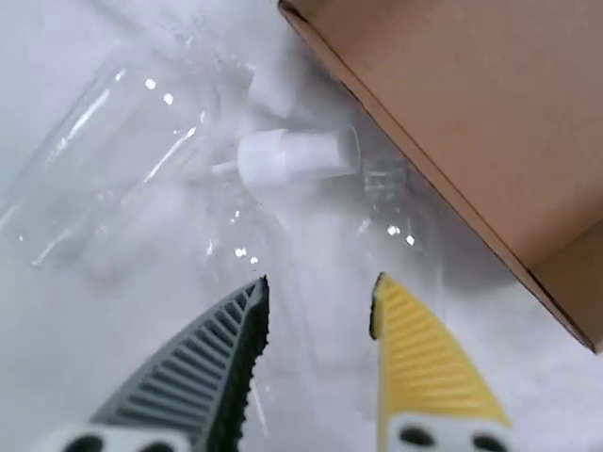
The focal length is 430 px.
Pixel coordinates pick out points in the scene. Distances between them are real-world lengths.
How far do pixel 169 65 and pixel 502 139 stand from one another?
134mm

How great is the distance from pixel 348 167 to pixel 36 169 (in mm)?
134

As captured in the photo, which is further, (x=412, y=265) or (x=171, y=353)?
(x=412, y=265)

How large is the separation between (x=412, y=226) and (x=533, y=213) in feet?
0.160

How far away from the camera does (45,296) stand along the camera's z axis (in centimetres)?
21.1

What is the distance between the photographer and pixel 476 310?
202 mm

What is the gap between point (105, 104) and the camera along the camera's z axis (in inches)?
6.85

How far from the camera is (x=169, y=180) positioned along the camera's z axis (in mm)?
187

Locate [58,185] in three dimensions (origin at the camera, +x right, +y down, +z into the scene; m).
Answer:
(-0.103, -0.017, 0.189)

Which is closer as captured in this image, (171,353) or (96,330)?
(171,353)

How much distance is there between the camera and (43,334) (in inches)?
8.62

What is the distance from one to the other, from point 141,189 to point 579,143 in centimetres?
18.1

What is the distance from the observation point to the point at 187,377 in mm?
91

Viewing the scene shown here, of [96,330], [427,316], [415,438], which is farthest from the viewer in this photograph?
[96,330]

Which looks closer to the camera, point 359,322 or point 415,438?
point 415,438

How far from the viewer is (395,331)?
105mm

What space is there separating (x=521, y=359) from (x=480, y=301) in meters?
0.039

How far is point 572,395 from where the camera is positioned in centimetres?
21.6

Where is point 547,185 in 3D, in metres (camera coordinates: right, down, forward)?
(0.103, -0.015, 0.174)

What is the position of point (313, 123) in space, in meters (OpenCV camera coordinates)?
(0.008, -0.040, 0.174)

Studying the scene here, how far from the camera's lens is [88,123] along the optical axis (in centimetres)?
17.7

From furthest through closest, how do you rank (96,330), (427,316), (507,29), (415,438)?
1. (96,330)
2. (507,29)
3. (427,316)
4. (415,438)

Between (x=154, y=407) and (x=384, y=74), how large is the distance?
0.136 meters
